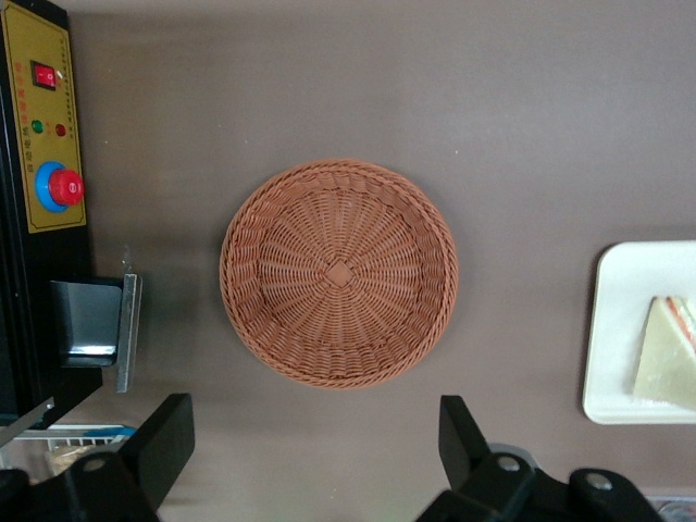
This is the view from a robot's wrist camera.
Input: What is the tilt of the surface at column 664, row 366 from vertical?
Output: about 85 degrees
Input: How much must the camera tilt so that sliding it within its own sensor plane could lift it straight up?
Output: about 77 degrees
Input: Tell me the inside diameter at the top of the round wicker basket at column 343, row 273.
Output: about 27.2 centimeters
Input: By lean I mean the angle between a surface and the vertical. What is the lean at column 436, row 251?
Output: about 30 degrees
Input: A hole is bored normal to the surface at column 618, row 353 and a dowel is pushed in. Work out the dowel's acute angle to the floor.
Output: about 90 degrees
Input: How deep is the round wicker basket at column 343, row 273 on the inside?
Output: about 4.5 centimeters
